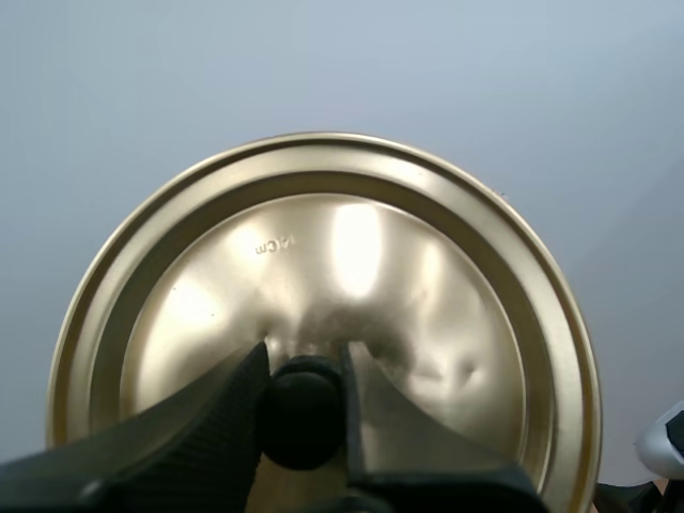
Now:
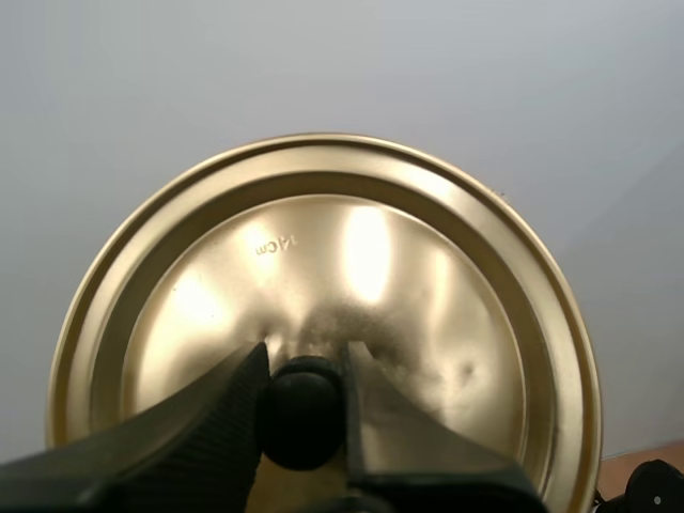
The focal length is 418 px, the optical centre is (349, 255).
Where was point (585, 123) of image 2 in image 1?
[580, 150]
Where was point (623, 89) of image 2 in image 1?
[615, 117]
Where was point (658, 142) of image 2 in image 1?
[655, 164]
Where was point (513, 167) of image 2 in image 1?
[515, 195]
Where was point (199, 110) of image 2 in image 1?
hidden
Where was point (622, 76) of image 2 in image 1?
[612, 105]
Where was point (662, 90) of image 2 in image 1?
[652, 115]
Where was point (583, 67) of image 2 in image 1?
[573, 100]
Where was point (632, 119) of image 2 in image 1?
[626, 144]
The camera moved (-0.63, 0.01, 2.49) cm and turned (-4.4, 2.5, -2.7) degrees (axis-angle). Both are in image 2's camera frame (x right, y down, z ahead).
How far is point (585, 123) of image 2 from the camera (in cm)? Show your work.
Match in image 1: (580, 150)
Lens distortion: small
With the camera's turn undone = (580, 150) rotated by (4.4, -2.5, 2.7) degrees = (567, 129)
Disparity in x = 567 − 585 = -18 px
Pixels from centre = 567 − 349 = 218 px
Depth = (focal length × move right − pixels from centre × move ahead) / disparity = (418 × (-0.63) − 218 × 2.49) / (-18) = (-263.34 − 542.82) / (-18) = -806.16 / (-18) = 44.8 cm
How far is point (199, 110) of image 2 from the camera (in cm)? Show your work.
Match in image 1: hidden, so can't triangulate
Depth ≈ 36.6 cm
